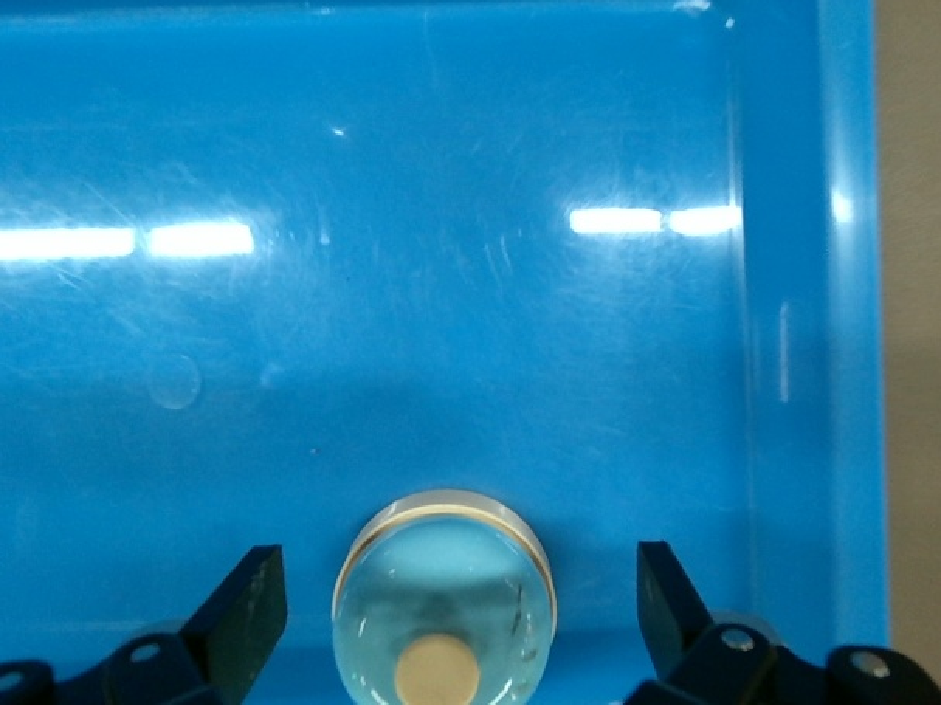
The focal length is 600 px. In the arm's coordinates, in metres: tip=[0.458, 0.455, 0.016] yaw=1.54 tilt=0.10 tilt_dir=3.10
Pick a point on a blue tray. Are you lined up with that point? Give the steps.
Blue tray: pixel (366, 233)
Going straight down, the gripper lands at: (460, 553)
Gap right in the image ≈ -0.027 m
Gap up in the image ≈ 0.089 m
Image right, in the arm's axes = (cos(yaw), sin(yaw)) = (cos(1.54), sin(1.54)) = (0.031, 1.000)
Image up, in the arm's axes = (-sin(yaw), cos(yaw)) = (-1.000, 0.031)
Move = gap right * image right + gap up * image up = -0.027 * (0.031, 1.000) + 0.089 * (-1.000, 0.031) = (-0.090, -0.024) m
New position = tip + move = (0.458, 0.455) + (-0.090, -0.024) = (0.368, 0.431) m
Distance to move = sqrt((-0.090)^2 + (-0.024)^2) = 0.093 m
Lined up (within 0.02 m)? 0.093 >= 0.02, so no
